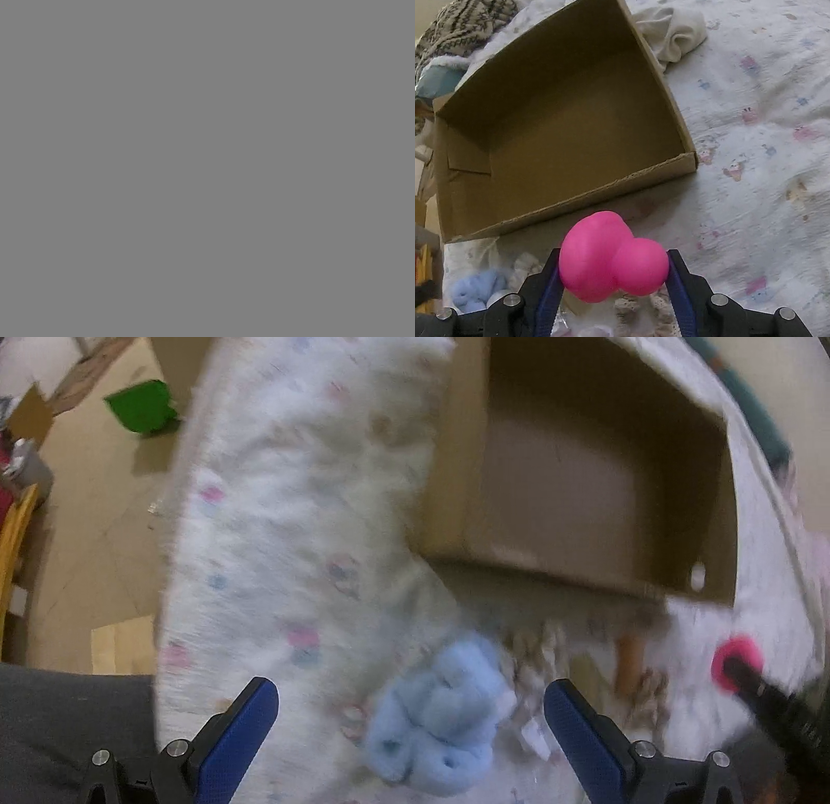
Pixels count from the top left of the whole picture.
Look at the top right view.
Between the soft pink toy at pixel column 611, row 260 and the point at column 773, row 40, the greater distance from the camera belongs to the point at column 773, row 40.
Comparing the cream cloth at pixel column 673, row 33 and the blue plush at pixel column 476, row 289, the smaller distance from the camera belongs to the blue plush.
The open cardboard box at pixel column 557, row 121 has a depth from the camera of 29.5 centimeters.
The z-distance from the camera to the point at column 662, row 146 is 24.2 centimeters.
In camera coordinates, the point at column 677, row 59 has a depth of 28.7 centimeters.
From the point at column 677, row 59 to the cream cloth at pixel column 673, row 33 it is 4.0 centimeters.
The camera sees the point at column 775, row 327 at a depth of 5.3 centimeters.
